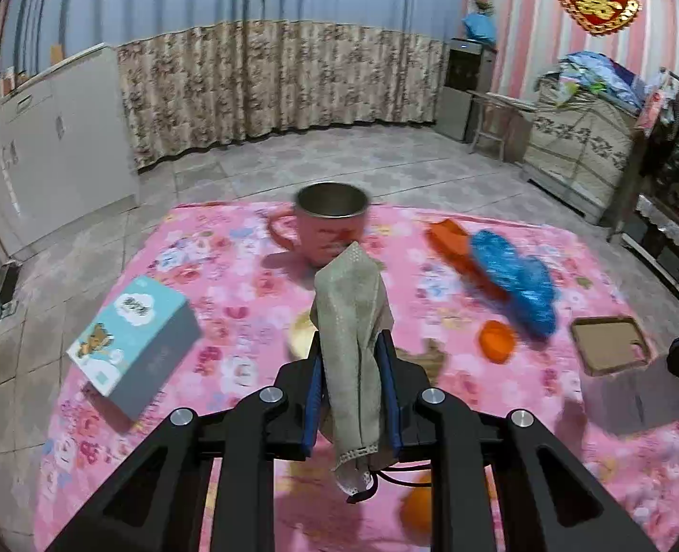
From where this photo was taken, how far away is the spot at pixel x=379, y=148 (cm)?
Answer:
200.1
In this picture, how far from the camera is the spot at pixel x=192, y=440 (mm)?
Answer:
59
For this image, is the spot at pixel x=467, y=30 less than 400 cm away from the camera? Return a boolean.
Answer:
True
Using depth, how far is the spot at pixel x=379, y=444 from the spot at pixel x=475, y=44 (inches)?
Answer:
114.6
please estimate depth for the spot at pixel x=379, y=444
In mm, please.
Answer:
80
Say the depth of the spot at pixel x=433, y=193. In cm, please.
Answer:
149.2
